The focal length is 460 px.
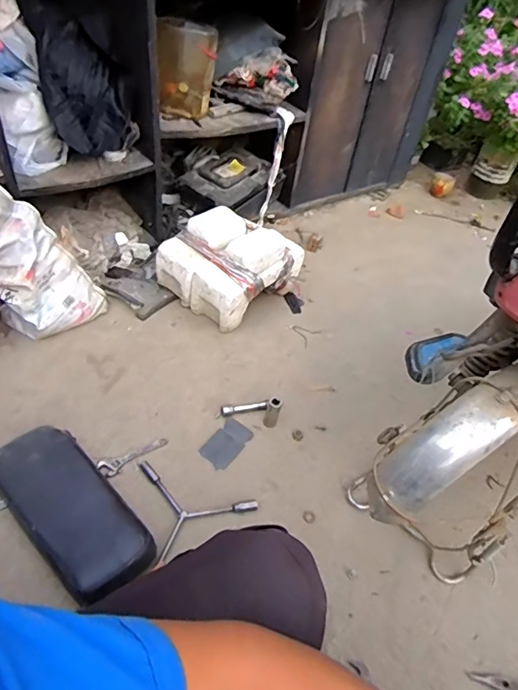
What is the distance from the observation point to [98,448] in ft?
2.935

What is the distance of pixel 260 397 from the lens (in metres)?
1.044

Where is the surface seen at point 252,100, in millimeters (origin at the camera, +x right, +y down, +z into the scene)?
(-18, -685, 1295)

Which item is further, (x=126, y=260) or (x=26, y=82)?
(x=126, y=260)

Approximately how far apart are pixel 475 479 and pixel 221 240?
78.5cm

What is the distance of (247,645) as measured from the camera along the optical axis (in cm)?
30.4

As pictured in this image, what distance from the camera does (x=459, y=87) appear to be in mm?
1745

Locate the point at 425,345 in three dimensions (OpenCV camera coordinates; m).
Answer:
(0.280, 0.001, 0.776)

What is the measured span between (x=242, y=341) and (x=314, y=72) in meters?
0.785

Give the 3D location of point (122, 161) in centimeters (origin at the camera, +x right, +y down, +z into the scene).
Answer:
(-35.0, -47.0, 118.4)

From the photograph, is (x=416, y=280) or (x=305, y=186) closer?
(x=416, y=280)

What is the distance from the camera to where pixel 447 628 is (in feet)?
2.495

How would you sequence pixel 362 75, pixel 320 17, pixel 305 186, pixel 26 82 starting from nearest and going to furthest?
1. pixel 26 82
2. pixel 320 17
3. pixel 362 75
4. pixel 305 186

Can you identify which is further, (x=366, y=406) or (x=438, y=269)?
(x=438, y=269)

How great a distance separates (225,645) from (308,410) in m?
0.752

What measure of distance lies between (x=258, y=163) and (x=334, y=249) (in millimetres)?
362

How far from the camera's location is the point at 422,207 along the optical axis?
5.765ft

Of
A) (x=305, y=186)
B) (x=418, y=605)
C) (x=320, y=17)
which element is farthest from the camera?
(x=305, y=186)

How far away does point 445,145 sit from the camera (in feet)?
6.175

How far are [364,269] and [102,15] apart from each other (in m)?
0.955

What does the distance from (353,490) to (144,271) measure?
78.9cm

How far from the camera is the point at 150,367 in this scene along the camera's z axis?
1055 millimetres

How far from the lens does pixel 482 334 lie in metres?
0.638
